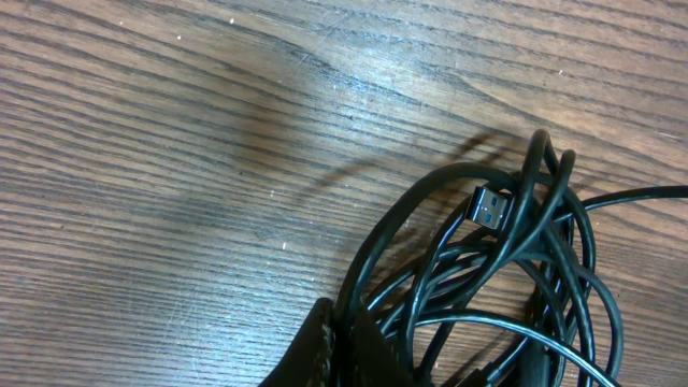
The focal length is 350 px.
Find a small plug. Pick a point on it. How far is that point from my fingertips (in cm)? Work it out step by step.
Where the fingertips would meet: at (341, 317), depth ≈ 9.5 cm
Small plug: at (488, 205), depth ≈ 12.4 cm
Forward = object depth - fingertip depth = 12.4 - 9.5 = 2.9 cm
Right of the fingertips ≈ 5.2 cm
Down from the fingertips ≈ -3.0 cm
Total distance = sqrt(forward^2 + right^2 + down^2) = sqrt(2.9^2 + 5.2^2 + (-3.0)^2) = 6.7 cm
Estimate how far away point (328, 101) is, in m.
0.136
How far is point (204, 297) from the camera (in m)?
0.146
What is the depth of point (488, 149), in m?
0.151
